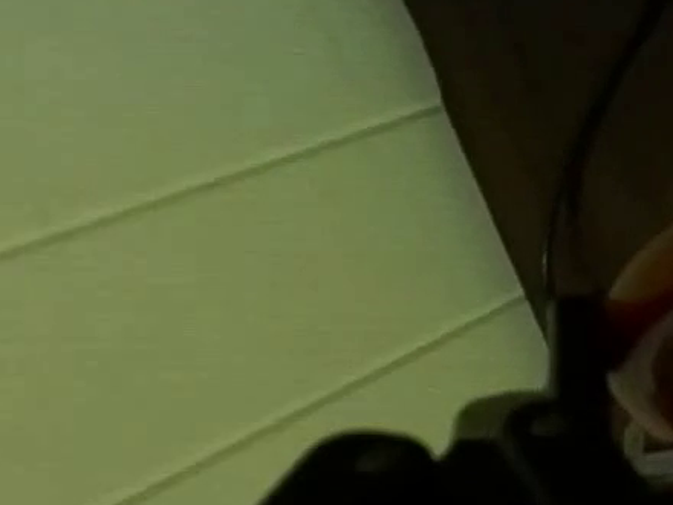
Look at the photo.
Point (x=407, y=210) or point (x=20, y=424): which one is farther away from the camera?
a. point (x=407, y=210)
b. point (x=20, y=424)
a
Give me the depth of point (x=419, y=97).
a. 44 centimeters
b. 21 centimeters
a
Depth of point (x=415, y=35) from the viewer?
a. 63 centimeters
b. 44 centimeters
b
